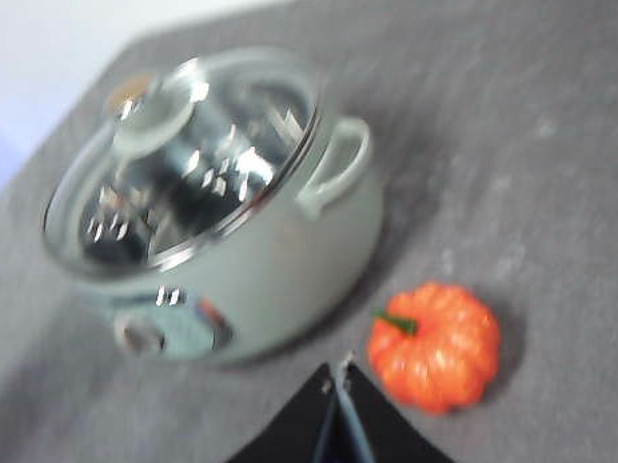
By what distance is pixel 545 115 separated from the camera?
507mm

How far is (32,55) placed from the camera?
1.169 metres

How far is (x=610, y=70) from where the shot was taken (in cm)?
50.5

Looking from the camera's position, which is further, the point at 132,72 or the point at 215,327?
the point at 132,72

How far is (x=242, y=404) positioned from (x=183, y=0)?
2.522 feet

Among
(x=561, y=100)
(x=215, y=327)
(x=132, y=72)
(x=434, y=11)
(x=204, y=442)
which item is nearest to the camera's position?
(x=215, y=327)

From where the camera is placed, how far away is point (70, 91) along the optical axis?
3.994 feet

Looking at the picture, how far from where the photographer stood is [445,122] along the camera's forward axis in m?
0.561

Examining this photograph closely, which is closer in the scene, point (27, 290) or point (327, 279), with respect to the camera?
point (327, 279)

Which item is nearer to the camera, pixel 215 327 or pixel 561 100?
pixel 215 327

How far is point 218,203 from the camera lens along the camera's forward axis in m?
0.574

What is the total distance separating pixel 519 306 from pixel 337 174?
0.503ft

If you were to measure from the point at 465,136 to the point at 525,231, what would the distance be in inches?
5.12

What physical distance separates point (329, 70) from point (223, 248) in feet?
1.319

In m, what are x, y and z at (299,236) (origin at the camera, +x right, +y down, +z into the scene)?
(-0.006, 0.004, 0.400)

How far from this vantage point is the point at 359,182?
1.447ft

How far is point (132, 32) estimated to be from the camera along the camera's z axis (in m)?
1.088

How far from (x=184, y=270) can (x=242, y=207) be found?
0.174 feet

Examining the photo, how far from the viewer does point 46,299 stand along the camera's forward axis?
0.671m

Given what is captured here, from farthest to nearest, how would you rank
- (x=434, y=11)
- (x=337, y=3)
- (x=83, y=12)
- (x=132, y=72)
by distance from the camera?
(x=83, y=12)
(x=132, y=72)
(x=337, y=3)
(x=434, y=11)

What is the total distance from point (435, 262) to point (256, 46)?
51.0 cm

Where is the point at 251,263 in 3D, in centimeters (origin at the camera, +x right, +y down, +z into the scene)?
(-3.7, 2.1, 38.9)

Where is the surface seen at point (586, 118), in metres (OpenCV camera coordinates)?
(0.224, -0.091, 0.482)
